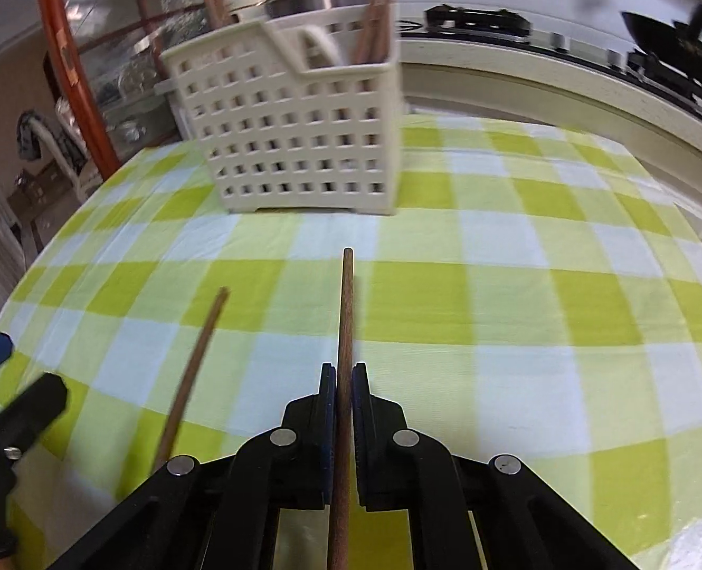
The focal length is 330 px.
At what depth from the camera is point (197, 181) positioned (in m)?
0.321

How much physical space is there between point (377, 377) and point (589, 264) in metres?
0.162

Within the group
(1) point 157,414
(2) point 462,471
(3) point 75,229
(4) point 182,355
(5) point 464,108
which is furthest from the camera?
(5) point 464,108

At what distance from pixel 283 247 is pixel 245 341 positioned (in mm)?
76

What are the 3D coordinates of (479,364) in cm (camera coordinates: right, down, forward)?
(6.1, 3.7, 14.4)

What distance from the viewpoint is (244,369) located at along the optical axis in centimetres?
15.7

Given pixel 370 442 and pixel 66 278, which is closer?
pixel 370 442

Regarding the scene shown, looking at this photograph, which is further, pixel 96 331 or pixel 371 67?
pixel 96 331

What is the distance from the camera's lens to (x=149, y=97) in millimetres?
1477

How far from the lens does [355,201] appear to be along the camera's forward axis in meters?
0.224

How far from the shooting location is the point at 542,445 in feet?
0.366

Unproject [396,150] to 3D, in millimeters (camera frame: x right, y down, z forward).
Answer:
(32, -94, 213)

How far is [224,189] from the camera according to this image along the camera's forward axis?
0.239 meters

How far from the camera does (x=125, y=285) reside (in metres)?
0.217

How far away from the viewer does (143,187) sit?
0.350 metres

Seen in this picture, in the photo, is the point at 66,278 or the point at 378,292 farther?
the point at 66,278

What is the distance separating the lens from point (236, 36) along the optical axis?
0.141 meters

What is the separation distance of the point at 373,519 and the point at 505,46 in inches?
22.89

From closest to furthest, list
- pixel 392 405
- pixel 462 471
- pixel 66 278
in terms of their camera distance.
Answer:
pixel 462 471 < pixel 392 405 < pixel 66 278

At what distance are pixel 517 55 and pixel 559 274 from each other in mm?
351

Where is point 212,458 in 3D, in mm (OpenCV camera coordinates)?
(-63, 79, 124)

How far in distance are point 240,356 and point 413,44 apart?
0.485m

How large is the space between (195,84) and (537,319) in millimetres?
256
